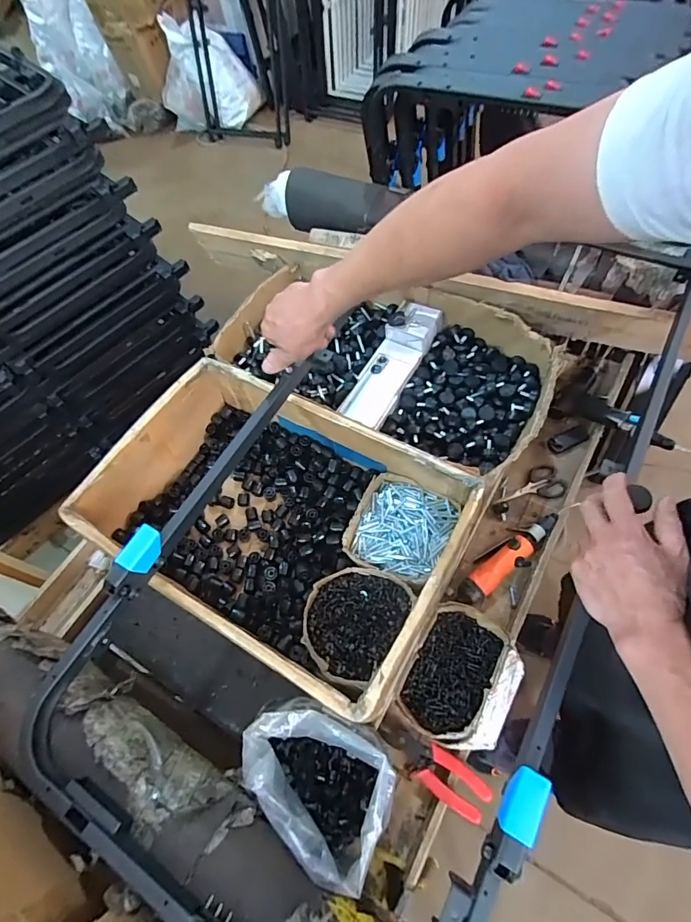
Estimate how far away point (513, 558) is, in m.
0.74
